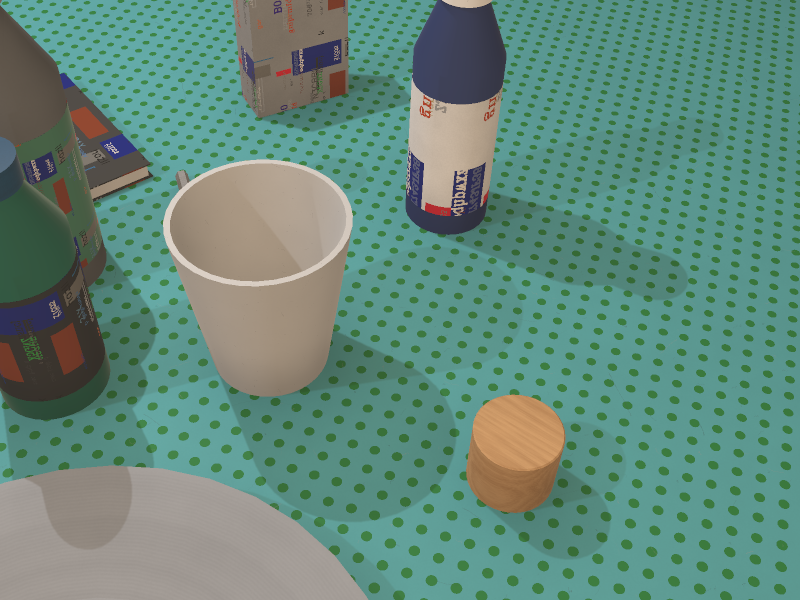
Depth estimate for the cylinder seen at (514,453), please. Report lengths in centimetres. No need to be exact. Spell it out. Forty-three centimetres.
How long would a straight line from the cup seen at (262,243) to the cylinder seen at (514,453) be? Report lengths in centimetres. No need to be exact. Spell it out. Seventeen centimetres.
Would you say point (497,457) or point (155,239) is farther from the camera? Point (155,239).
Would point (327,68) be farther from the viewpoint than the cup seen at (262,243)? Yes.
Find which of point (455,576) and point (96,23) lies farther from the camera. Point (96,23).
